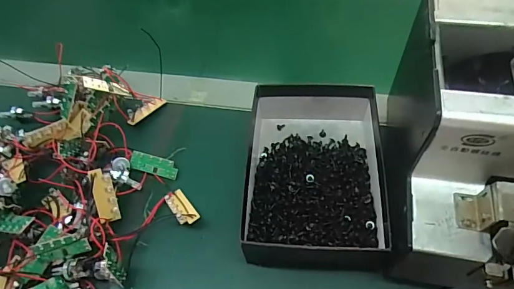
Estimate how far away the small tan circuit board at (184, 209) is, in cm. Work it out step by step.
Edge pixels: (169, 192), (192, 224)
Real size ≈ 3.5 cm
Size in pixels = sqrt((192 - 169)^2 + (224 - 192)^2) = 39 px
Focal length ≈ 380 px
Depth = focal length * real size / size in pixels = 380 * 3.5 / 39 = 34.1 cm
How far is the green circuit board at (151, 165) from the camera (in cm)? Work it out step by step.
Edge pixels: (129, 158), (178, 171)
Real size ≈ 4.9 cm
Size in pixels = sqrt((178 - 129)^2 + (171 - 158)^2) = 51 px
Depth = focal length * real size / size in pixels = 380 * 4.9 / 51 = 36.5 cm
